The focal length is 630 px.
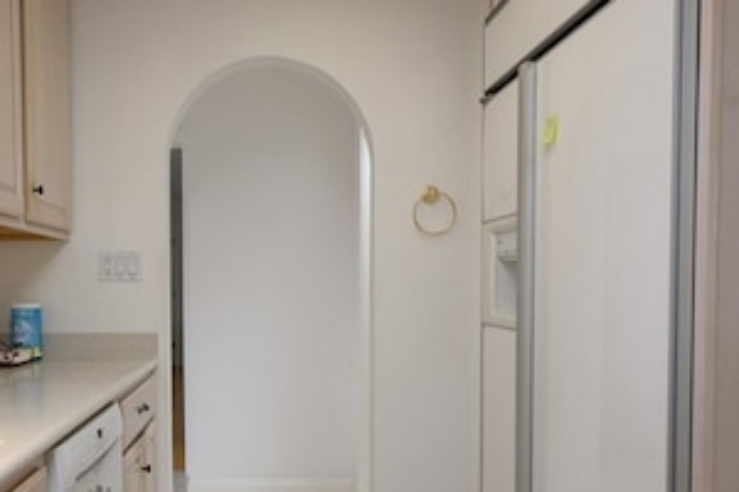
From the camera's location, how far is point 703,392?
4.12 feet

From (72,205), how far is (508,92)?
5.18 ft

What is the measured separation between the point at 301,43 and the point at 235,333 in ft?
5.48

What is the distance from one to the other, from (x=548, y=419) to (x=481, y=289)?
2.26 feet

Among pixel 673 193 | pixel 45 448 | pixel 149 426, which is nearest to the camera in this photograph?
pixel 45 448

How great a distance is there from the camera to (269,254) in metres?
3.50

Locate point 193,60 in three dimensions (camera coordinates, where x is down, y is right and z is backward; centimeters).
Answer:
(-69, -68, -237)

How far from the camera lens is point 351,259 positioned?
3.58m

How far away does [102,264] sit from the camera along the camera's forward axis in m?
2.27

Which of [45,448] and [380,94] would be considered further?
[380,94]

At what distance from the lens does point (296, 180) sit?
11.6 feet

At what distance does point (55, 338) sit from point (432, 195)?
59.6 inches

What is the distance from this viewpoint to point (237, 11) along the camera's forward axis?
2.41m

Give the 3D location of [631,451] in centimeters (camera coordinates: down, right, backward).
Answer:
(45, 55, -143)

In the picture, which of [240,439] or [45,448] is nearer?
[45,448]

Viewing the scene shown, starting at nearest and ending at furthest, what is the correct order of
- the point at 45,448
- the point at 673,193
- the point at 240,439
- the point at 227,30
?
1. the point at 45,448
2. the point at 673,193
3. the point at 227,30
4. the point at 240,439

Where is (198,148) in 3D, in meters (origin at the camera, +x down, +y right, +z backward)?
(-0.53, -0.97, -3.47)

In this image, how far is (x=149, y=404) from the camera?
6.74 feet

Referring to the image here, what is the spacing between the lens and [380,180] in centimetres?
245

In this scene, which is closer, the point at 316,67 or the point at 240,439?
the point at 316,67

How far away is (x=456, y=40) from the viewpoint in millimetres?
2537

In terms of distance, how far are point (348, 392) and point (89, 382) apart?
6.69 ft

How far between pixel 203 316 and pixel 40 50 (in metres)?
1.79
